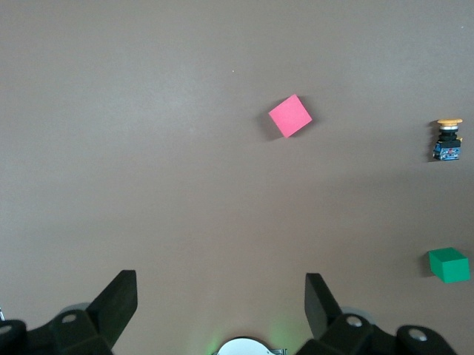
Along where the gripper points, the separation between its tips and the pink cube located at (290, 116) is 15.5 inches.
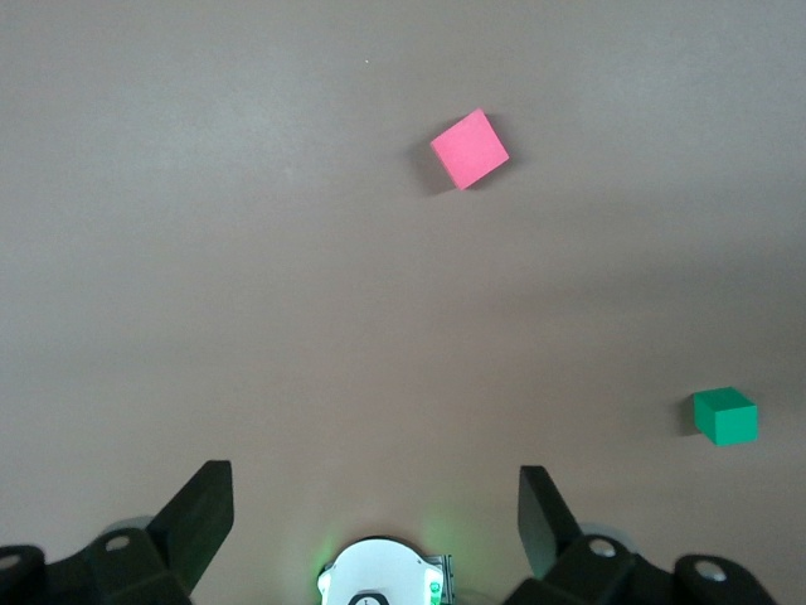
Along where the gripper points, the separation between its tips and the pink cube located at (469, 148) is 14.2 inches.
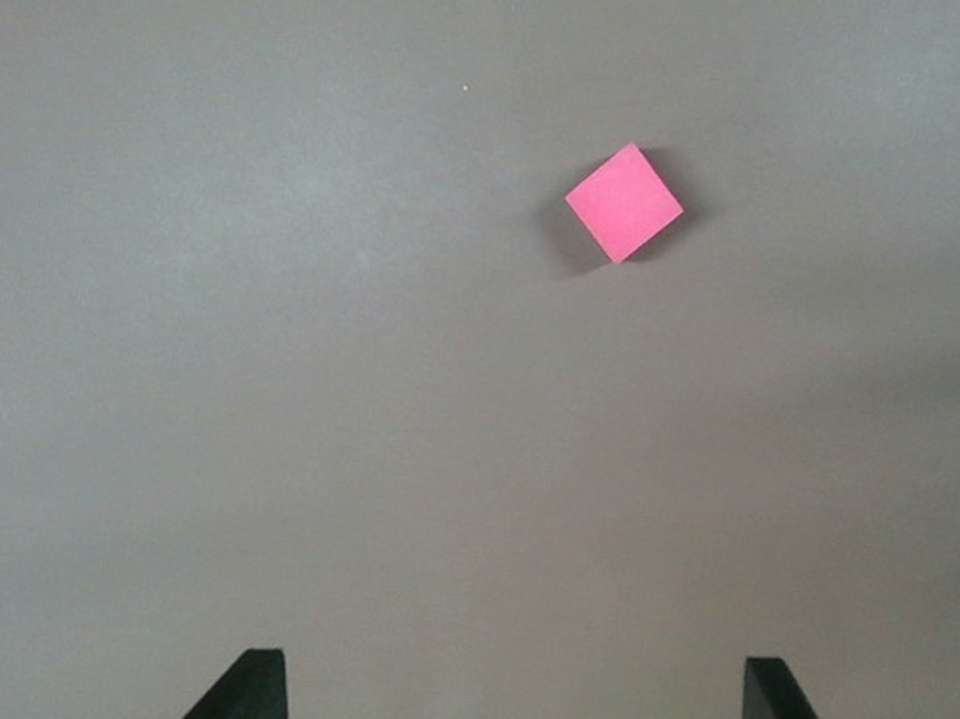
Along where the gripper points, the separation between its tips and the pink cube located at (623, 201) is 15.4 inches.
